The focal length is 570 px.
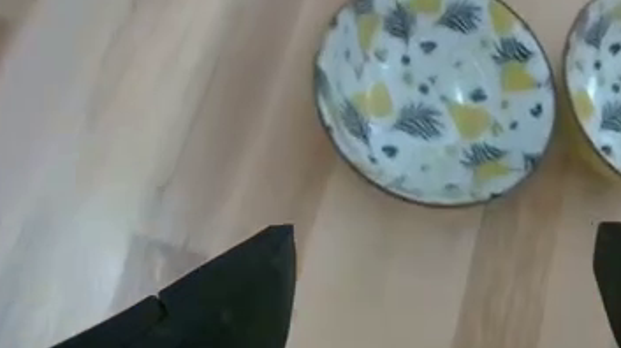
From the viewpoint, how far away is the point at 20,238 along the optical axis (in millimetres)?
294

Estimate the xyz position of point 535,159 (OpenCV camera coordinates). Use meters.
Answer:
(0.110, -0.007, 0.266)

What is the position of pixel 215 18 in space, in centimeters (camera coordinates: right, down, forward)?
(-5.2, -8.7, 32.8)

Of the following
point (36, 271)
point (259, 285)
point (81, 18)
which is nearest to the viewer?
point (259, 285)

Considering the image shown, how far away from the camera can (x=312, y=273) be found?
0.299 meters

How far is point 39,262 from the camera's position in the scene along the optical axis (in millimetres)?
292

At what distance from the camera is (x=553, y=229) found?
314 millimetres

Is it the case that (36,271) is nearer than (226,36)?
Yes

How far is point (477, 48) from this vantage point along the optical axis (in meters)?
0.303

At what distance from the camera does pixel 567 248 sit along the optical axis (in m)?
0.312

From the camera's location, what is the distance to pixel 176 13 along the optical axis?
32.7 centimetres

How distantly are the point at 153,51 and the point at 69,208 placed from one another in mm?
91

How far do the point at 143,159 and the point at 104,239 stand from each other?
0.143ft

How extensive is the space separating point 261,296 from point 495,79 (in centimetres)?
25.1

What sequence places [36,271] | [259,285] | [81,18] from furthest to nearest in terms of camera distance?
[81,18] > [36,271] > [259,285]

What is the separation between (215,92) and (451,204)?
143 millimetres

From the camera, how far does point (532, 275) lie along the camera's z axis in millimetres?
307

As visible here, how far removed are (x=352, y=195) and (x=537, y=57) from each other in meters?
0.122

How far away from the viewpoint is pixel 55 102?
1.018 feet

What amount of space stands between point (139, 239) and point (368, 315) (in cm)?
12.0

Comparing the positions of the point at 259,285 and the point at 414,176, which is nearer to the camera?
the point at 259,285

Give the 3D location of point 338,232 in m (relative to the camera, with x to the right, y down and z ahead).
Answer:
(0.016, 0.031, 0.305)

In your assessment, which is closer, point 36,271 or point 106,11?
point 36,271
